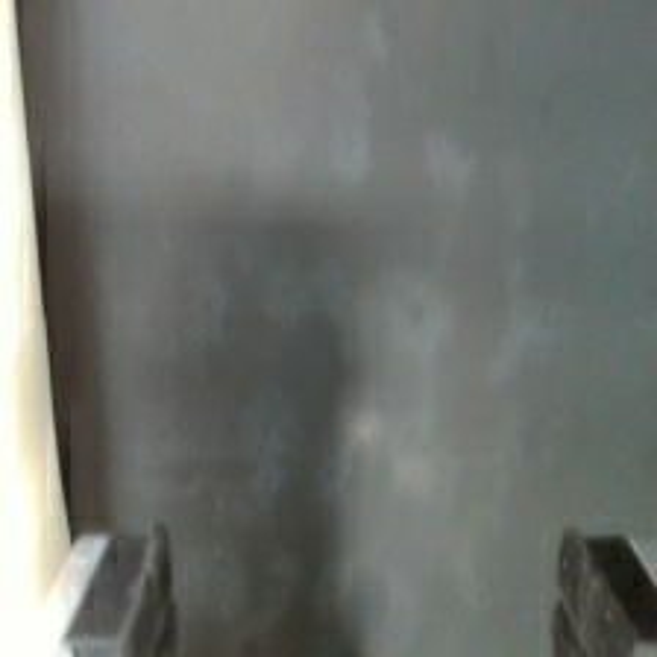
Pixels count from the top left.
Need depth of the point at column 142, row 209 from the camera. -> 133 millimetres
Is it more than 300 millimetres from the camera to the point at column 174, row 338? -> no
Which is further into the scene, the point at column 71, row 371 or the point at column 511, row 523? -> the point at column 511, row 523
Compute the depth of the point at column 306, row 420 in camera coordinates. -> 159 millimetres
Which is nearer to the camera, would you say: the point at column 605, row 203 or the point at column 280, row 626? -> the point at column 605, row 203
